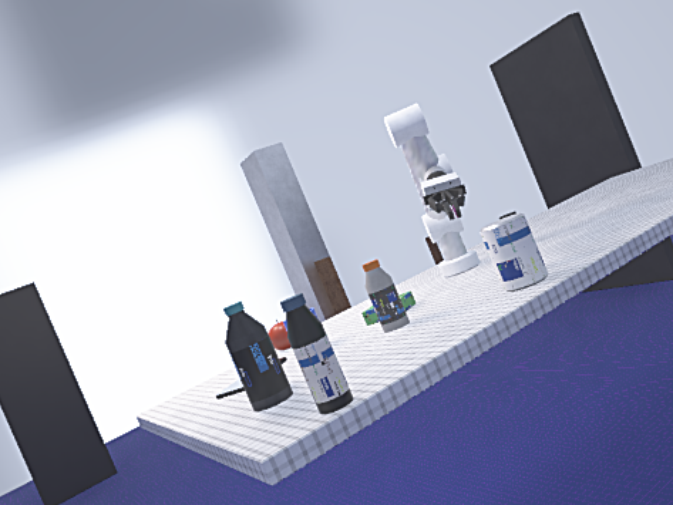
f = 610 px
Query: The spot at pixel (457, 205) is how far from the spot at pixel (628, 356) in cm? Number only.
Result: 153.5
Query: Give an estimate of the distance between the bottle at (316, 356) and the can at (514, 252). I need it in cm. Number only.
Result: 39.8
Query: How much more distant from the viewpoint is the can at (514, 252) than the bottle at (316, 356) in cm? Number only.
Result: 23.2
Query: From the camera, how far is the spot at pixel (353, 315) in cm? Number only.
Result: 145.8
